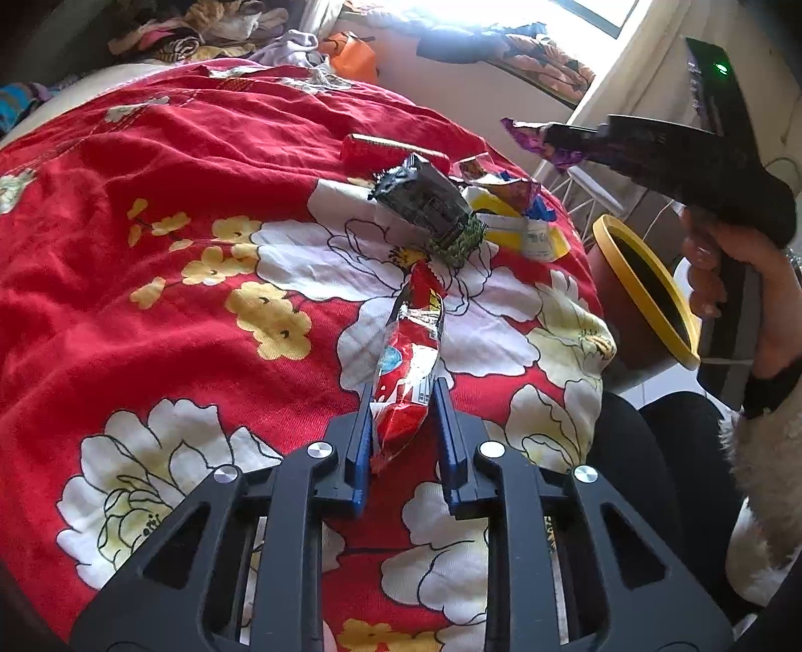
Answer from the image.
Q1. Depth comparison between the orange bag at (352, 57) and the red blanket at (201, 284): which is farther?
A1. orange bag

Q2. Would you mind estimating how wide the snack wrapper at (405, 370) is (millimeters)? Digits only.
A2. 22

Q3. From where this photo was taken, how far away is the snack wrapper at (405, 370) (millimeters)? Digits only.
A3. 114

